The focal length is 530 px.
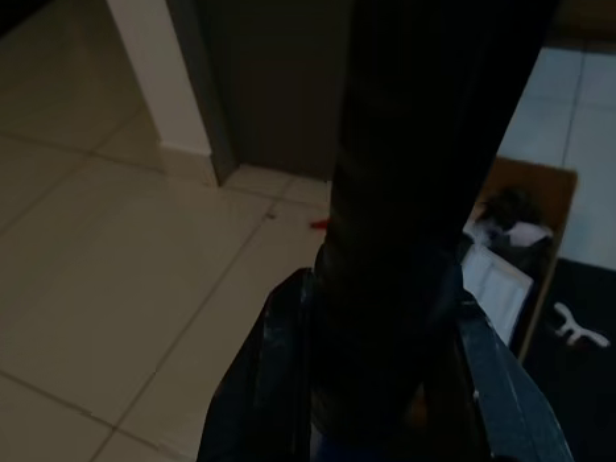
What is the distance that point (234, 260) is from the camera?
1010mm

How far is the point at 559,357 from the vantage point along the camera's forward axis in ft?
2.589

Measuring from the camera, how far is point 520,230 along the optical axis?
0.870 m

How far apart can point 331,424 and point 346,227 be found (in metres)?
0.046

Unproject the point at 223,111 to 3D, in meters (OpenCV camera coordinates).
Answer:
(-0.177, -0.252, 1.114)

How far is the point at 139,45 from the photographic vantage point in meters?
0.991

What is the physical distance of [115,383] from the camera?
0.870m

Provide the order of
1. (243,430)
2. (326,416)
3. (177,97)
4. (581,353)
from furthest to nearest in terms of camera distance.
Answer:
(177,97), (581,353), (326,416), (243,430)

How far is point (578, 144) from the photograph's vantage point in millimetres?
1139

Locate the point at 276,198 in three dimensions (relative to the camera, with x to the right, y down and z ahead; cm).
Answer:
(-6.6, -6.9, 112.5)

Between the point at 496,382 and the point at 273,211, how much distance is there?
3.381 feet

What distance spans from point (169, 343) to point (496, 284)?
0.541 m

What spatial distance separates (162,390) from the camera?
854 millimetres

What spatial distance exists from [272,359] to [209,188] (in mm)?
1124

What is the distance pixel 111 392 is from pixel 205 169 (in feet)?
1.639

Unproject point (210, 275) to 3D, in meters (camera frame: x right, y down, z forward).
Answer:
(-0.181, 0.082, 0.993)

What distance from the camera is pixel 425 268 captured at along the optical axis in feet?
0.229

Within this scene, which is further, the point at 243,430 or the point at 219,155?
the point at 219,155

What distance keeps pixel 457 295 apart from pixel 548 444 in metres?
0.025

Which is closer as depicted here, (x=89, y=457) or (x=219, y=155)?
(x=89, y=457)

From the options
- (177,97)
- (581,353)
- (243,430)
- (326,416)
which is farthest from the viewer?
(177,97)

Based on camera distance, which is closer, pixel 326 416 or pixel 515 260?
pixel 326 416

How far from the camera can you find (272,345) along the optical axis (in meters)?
0.079
